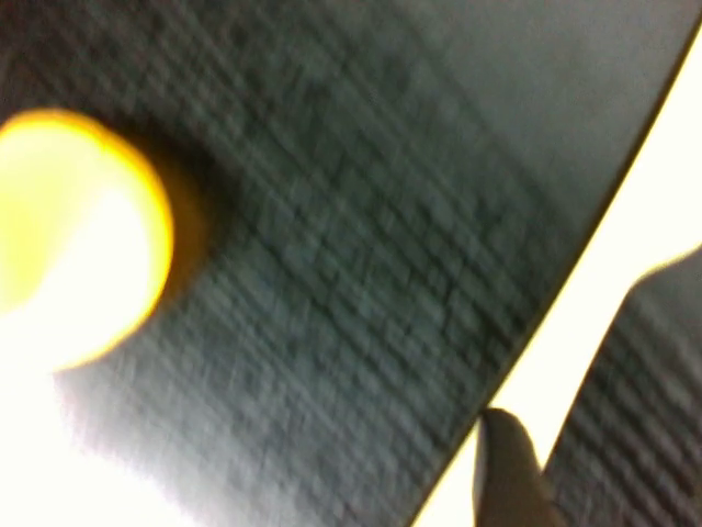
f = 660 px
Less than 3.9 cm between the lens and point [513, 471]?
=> No.
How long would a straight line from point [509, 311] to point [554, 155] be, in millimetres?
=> 36 mm.
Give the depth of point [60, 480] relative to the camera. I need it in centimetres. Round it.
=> 16 cm.
